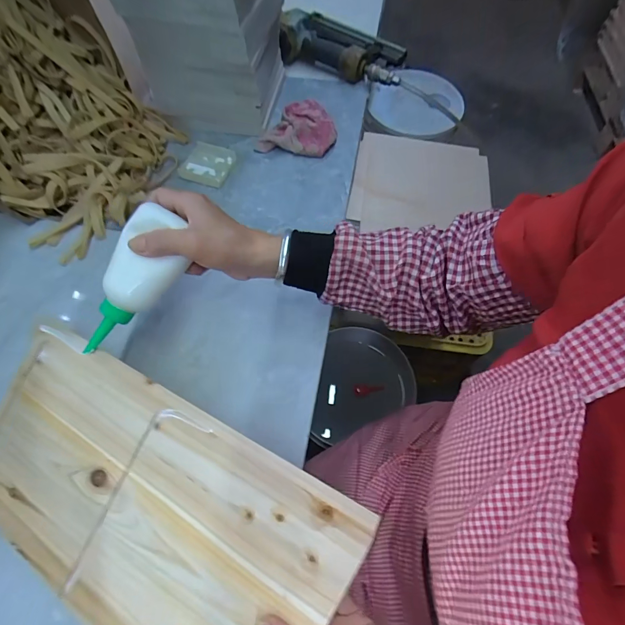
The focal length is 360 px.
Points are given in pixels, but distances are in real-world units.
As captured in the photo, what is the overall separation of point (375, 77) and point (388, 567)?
75.1 centimetres

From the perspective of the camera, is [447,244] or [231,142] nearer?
[447,244]

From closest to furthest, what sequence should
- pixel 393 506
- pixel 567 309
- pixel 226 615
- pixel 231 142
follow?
1. pixel 567 309
2. pixel 226 615
3. pixel 393 506
4. pixel 231 142

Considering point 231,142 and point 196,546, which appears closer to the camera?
point 196,546

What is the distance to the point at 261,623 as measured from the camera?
0.262 m

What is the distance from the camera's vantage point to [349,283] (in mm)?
371

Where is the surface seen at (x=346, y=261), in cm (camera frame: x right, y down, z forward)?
(3.3, -5.0, 35.2)

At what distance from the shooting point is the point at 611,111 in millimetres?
1535

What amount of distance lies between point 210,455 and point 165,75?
0.559 metres

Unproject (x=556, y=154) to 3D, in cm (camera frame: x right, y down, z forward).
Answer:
(112.6, -72.9, 166.9)

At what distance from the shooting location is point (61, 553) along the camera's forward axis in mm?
322

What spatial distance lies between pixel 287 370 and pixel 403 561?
236 millimetres

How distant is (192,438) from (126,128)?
0.496 metres

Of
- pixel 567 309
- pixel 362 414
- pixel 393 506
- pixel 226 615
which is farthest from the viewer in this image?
pixel 362 414

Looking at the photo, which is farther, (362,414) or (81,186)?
(362,414)

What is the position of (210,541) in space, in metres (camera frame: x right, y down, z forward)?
(-0.082, 0.185, 0.293)

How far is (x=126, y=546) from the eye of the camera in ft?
1.013

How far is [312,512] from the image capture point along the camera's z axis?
0.906ft

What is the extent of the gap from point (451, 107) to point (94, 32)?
1049mm

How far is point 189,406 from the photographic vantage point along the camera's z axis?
1.077 ft

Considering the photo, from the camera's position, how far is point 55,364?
0.348 meters

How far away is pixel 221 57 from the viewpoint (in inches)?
19.75

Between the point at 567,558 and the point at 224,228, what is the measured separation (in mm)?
320
